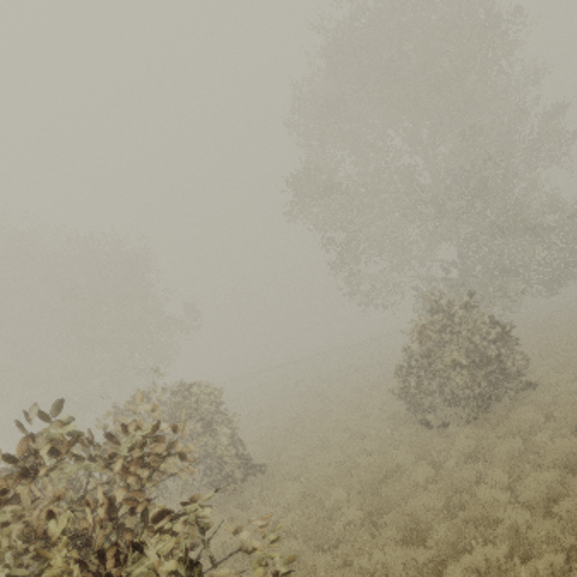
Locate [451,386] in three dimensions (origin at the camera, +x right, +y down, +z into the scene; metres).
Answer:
(4.23, 2.59, 13.90)

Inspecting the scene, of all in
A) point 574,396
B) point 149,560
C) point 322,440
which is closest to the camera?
point 149,560

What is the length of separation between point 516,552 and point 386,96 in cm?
2207

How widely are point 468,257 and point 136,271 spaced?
59.6 ft

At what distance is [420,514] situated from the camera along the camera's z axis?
337 inches

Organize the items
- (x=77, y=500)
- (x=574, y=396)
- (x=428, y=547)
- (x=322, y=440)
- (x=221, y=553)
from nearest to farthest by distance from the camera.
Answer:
(x=77, y=500), (x=428, y=547), (x=221, y=553), (x=574, y=396), (x=322, y=440)

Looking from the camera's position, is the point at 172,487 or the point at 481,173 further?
the point at 481,173

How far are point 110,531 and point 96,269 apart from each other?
101 feet

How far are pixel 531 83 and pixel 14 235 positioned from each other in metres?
30.8

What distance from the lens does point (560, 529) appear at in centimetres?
723

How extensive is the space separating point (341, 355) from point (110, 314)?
18.0 meters

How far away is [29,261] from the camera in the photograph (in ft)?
110

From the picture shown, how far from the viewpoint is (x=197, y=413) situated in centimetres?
1303

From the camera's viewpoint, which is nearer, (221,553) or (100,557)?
(100,557)

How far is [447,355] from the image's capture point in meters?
12.7

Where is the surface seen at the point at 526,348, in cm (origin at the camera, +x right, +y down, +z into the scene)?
(951, 247, 2137)

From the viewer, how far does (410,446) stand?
13.3m

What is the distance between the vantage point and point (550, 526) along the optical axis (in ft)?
22.4

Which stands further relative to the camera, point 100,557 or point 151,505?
point 151,505

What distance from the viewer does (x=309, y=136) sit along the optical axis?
28.0m

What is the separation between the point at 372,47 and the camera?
24.7 m

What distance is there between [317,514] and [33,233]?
3240cm
